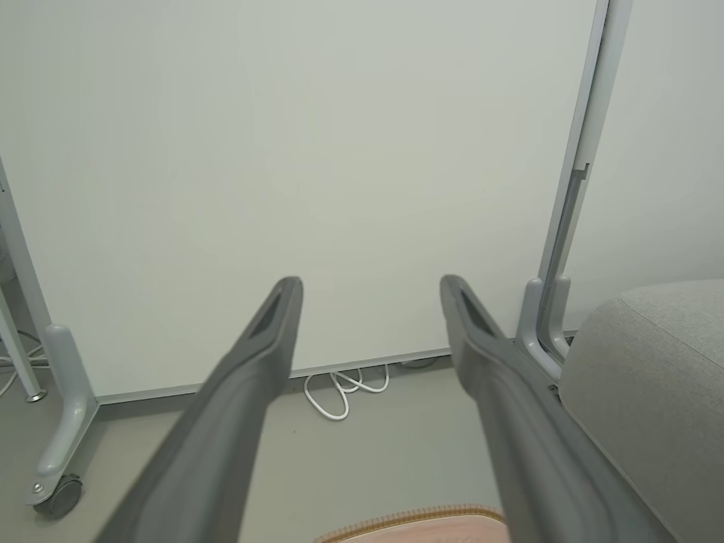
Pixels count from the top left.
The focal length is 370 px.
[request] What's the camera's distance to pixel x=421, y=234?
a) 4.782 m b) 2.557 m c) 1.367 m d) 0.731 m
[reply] d) 0.731 m
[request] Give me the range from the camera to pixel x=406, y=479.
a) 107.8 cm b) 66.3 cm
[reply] b) 66.3 cm
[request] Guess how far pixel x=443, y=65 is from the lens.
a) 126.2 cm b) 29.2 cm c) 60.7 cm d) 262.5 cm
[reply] c) 60.7 cm
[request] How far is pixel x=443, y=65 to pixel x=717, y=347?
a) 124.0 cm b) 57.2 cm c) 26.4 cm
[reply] b) 57.2 cm
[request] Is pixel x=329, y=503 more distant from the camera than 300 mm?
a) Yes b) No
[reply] a) Yes
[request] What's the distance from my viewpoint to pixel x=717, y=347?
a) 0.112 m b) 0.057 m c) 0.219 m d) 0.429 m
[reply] d) 0.429 m
